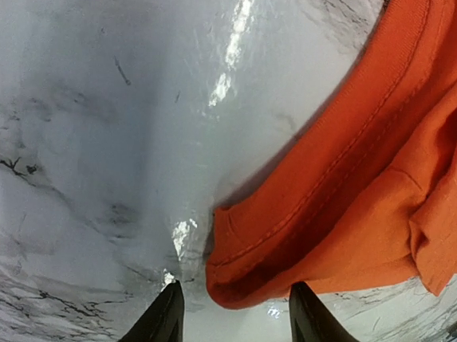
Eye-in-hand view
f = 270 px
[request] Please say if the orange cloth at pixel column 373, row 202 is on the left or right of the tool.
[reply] Right, I think.
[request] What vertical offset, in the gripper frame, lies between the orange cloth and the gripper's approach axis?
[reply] Move 38 mm up.
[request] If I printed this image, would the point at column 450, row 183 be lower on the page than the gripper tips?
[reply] No.
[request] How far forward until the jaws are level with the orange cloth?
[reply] Roughly 6 mm.
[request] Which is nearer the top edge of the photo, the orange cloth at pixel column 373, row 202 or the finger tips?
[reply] The orange cloth at pixel column 373, row 202 is nearer the top of the photo than the finger tips.
